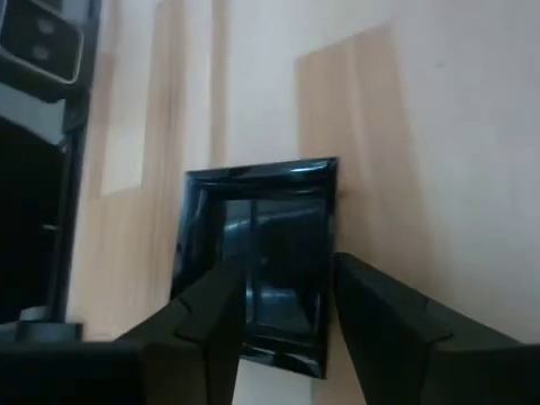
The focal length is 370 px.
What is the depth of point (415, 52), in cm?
12.3
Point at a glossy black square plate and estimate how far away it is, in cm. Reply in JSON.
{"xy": [259, 208], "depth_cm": 12.9}
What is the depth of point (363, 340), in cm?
8.4
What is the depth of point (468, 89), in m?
0.111
